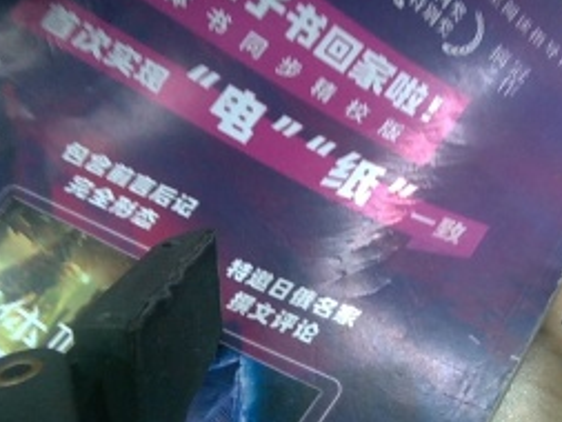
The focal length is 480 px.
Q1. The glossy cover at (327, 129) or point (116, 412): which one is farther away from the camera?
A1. glossy cover at (327, 129)

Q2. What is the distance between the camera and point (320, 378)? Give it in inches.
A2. 3.8

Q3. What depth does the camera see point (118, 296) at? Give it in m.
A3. 0.067

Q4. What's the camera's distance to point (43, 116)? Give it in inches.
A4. 5.1

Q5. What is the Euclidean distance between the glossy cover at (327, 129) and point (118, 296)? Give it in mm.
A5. 73

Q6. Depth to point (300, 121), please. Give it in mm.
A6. 125

